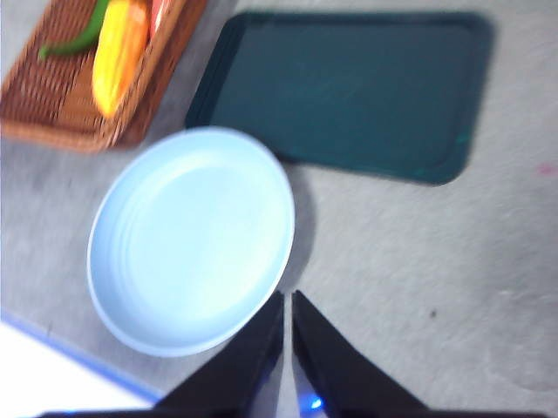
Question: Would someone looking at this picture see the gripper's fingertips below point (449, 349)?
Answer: No.

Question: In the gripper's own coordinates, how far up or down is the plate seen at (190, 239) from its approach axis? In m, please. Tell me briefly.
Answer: Go 0.08 metres down.

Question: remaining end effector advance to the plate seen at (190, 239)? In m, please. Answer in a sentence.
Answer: The gripper's remaining advance to be level with the plate seen at (190, 239) is 0.22 metres.

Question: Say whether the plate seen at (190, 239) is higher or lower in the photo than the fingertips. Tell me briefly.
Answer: In the photo, the plate seen at (190, 239) appears higher than the fingertips.

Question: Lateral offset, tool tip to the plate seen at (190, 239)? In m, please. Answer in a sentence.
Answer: The TCP must translate sideways to align with the plate seen at (190, 239), by 0.09 metres to the left.

